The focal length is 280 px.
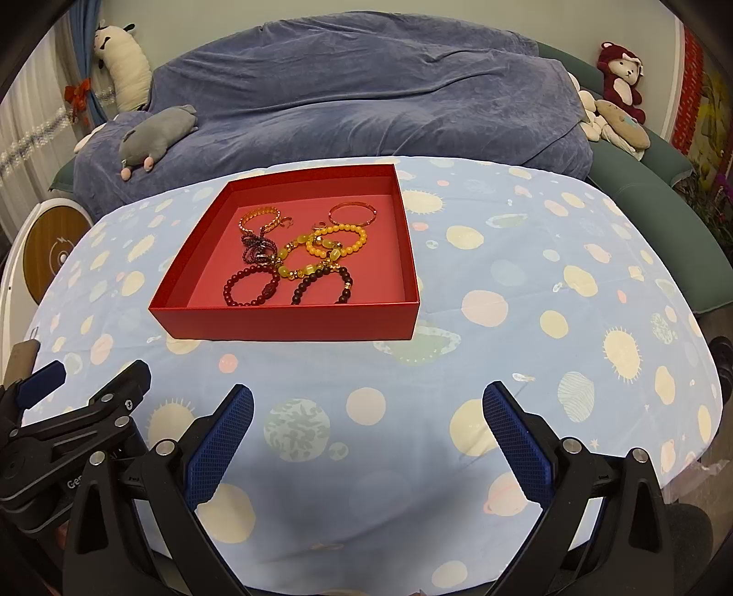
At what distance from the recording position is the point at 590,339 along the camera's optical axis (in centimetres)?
22.5

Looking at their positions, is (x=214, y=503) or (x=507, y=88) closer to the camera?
(x=214, y=503)

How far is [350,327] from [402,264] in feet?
0.308

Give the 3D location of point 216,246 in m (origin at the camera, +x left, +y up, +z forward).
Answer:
(0.197, 0.081, 0.328)

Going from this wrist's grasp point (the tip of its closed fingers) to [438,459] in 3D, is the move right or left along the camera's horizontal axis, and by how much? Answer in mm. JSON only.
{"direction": "right", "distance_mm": 49}

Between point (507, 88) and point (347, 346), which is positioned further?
point (507, 88)

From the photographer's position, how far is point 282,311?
0.204 meters

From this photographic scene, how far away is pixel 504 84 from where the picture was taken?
843mm

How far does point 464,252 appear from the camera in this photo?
30.2 cm

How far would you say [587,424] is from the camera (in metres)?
0.174

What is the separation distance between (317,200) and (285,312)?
0.765ft

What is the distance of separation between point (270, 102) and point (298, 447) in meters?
1.344

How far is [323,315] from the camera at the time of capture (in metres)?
0.208

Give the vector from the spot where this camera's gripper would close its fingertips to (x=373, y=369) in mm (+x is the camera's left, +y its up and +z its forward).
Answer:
(-3, -12, 94)

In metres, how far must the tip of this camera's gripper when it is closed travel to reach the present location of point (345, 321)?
0.091

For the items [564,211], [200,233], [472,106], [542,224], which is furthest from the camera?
[472,106]

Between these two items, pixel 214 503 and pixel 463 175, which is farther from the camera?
pixel 463 175

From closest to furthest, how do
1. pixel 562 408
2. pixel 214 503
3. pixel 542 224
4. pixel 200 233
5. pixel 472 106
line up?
pixel 214 503 → pixel 562 408 → pixel 200 233 → pixel 542 224 → pixel 472 106

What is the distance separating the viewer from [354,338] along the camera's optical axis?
0.768 feet

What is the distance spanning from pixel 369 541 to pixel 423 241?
11.58 inches

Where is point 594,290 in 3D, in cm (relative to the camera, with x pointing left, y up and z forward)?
(-27.4, 2.1, 26.3)

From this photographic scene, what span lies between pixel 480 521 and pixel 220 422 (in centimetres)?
17.7

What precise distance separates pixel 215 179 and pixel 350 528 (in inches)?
23.56

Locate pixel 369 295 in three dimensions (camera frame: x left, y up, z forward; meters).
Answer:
(-0.001, 0.012, 0.267)

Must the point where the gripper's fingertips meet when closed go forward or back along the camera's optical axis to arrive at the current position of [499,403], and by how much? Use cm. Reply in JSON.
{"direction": "back", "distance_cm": 3.3}

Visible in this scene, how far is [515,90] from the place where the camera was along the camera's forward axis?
83.0 centimetres

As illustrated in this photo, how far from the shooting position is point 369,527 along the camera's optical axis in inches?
5.81
